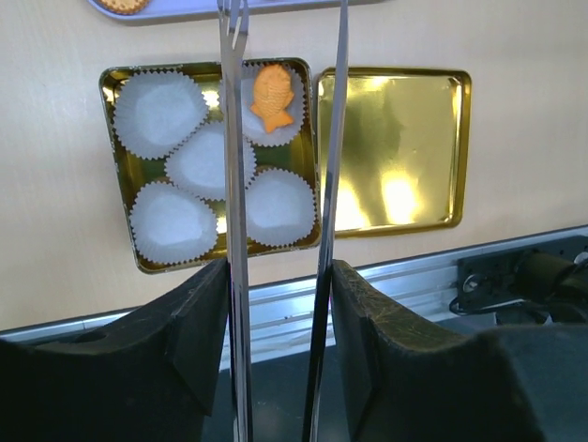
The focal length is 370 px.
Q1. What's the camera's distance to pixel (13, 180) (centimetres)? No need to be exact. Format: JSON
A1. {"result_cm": 33}

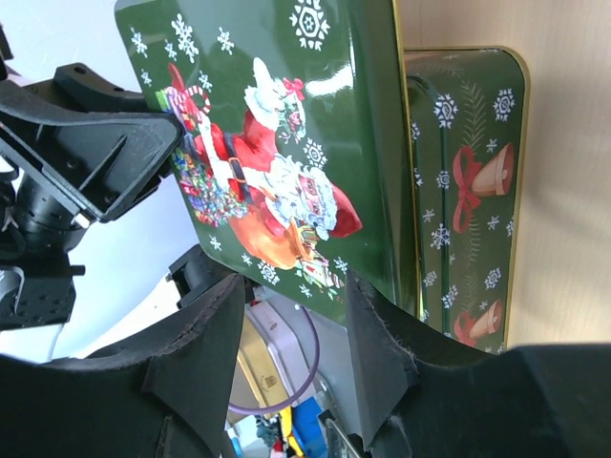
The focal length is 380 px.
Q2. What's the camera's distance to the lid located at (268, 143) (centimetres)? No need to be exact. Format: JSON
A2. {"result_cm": 16}

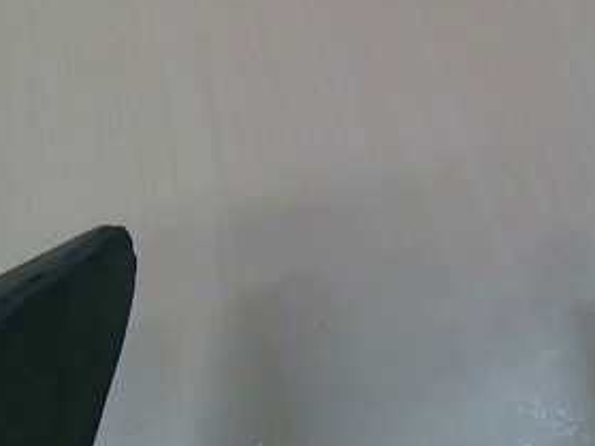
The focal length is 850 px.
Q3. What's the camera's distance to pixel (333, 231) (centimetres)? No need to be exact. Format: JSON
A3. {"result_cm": 19}

